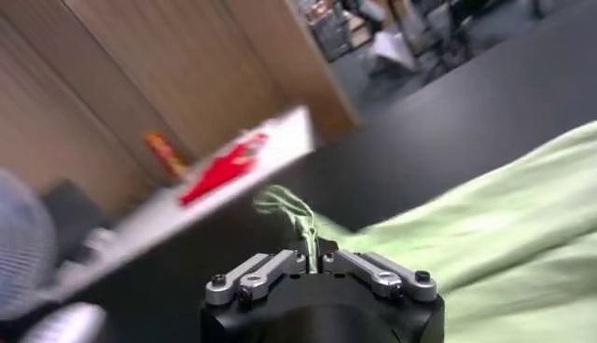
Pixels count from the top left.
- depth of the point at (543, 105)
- 35 cm
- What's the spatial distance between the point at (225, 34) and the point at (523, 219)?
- 130 cm
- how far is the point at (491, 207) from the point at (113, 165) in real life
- 176 cm
